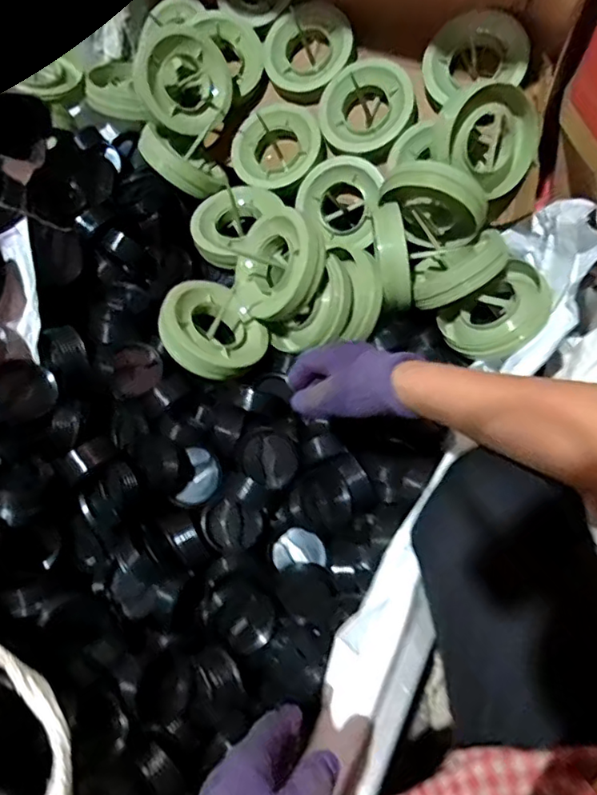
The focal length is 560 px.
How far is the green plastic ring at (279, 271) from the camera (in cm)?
69.4
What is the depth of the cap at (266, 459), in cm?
64.0
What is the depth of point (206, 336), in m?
0.676
